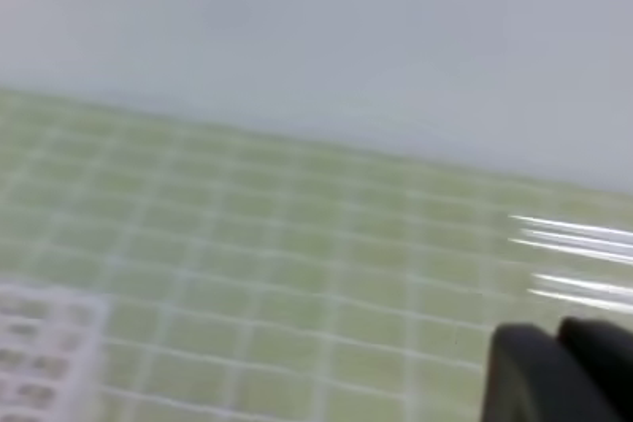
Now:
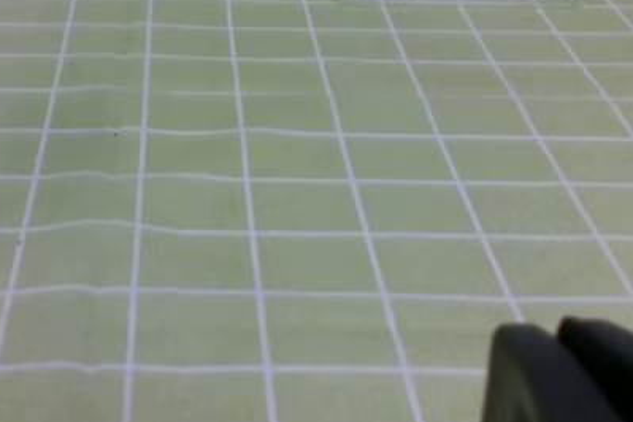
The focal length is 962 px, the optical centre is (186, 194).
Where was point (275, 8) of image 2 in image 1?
[454, 297]
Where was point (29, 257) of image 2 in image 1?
out of view
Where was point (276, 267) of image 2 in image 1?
out of view
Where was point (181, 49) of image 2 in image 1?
[359, 334]
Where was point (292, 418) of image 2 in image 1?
out of view
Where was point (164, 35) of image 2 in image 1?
[344, 313]
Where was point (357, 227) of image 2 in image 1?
out of view
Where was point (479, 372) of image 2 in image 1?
out of view
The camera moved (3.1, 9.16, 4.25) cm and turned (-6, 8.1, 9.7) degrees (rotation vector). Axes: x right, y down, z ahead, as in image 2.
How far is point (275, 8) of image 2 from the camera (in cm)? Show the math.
In image 1: (454, 297)
Lens distortion: small
Corrected for the turn = (454, 297) rotated by (6, -8.1, -9.7) degrees = (317, 161)
Shift in y = 161 − 8 = 153 px
Pixels from centre = 161 − 194 = -33 px
Depth = (focal length × move down − pixels from centre × move ahead) ÷ shift = (962 × 9.16 − (-33) × 4.25) ÷ 153 = (8811.92 − (-140.25)) ÷ 153 = 8952.17 ÷ 153 = 58.5 cm
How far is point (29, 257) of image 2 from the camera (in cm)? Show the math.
In image 1: out of view, so can't triangulate
Estimated depth ≈ 37.9 cm
